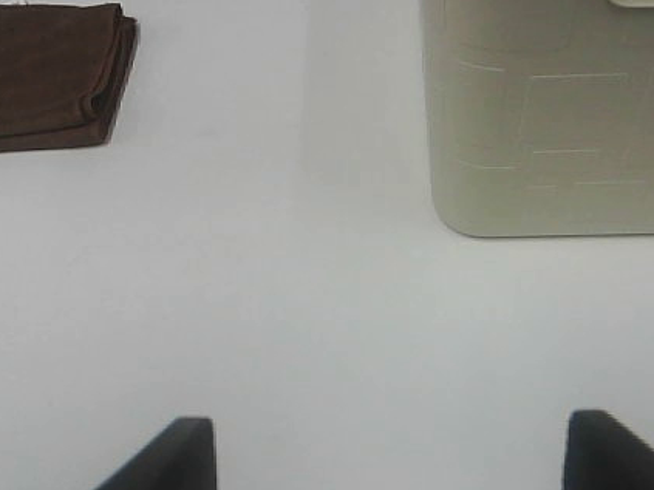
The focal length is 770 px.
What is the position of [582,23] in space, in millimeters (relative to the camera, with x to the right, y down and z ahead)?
(113, -98, 340)

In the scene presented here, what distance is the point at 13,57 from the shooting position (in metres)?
0.60

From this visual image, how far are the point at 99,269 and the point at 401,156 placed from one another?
0.21 m

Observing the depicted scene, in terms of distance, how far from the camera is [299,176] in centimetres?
52.0

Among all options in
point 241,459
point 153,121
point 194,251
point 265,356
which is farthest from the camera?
point 153,121

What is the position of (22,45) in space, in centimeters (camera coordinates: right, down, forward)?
(-22.6, -14.9, 60.8)

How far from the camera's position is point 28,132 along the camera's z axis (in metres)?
0.54

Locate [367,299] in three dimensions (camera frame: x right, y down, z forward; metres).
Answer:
(0.023, 0.032, 0.448)

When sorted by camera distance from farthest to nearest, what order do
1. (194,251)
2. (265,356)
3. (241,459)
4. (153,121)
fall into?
(153,121), (194,251), (265,356), (241,459)

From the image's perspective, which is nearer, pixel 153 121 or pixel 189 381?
pixel 189 381

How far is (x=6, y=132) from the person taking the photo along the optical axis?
544 mm

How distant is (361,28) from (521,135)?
27.3 centimetres

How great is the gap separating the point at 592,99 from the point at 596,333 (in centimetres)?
13.0

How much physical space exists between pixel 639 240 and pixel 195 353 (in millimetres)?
272

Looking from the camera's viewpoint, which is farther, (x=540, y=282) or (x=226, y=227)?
(x=226, y=227)

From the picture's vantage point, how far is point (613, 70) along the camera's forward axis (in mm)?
360

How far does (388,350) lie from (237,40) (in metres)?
0.32

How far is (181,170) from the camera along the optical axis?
20.92 inches

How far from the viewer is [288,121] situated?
560mm

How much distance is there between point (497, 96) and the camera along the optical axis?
0.38m

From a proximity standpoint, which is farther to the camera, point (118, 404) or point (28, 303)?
point (28, 303)

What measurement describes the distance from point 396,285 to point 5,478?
22.6cm

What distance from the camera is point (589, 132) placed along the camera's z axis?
1.287 feet
